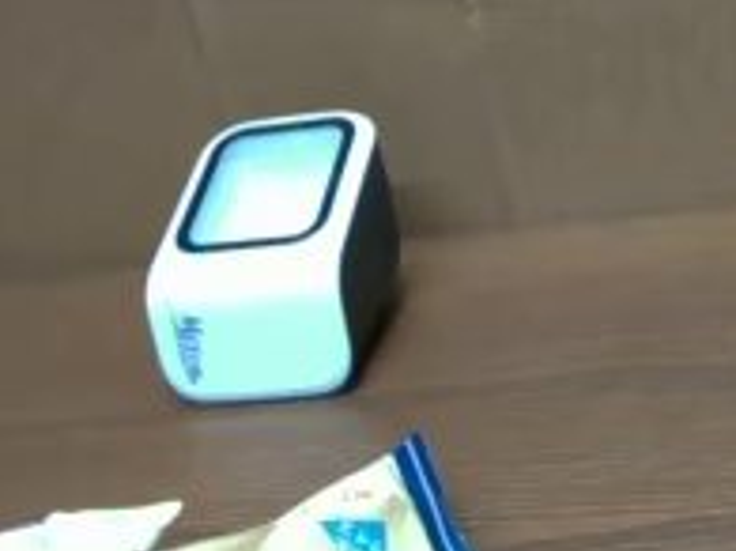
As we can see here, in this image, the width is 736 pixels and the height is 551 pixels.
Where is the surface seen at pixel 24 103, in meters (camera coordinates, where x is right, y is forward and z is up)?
(-0.187, 0.730, 0.096)

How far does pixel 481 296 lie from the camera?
597 mm

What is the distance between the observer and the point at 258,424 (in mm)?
536

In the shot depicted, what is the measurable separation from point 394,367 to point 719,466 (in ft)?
0.566

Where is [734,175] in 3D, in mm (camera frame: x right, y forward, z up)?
(190, 613, 52)

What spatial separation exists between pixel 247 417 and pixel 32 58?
27.9cm

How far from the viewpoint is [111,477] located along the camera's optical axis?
0.528m

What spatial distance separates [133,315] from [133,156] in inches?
3.90

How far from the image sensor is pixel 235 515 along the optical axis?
0.476m

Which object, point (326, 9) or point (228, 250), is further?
point (326, 9)

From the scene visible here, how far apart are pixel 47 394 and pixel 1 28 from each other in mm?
218

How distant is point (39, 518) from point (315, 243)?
15.4 cm

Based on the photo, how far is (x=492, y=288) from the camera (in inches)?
23.53

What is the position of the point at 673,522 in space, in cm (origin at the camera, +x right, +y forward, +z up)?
(10.3, 40.0, -8.3)

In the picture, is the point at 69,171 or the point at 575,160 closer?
the point at 575,160

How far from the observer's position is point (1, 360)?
0.669m

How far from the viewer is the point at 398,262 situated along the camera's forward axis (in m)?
0.617

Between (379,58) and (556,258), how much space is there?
0.141 meters

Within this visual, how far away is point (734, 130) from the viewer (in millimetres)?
603

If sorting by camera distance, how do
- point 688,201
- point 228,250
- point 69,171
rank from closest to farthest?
point 228,250 → point 688,201 → point 69,171

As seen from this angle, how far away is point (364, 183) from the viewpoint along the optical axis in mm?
558

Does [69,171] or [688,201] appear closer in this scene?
[688,201]

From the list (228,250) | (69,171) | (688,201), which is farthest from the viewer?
(69,171)
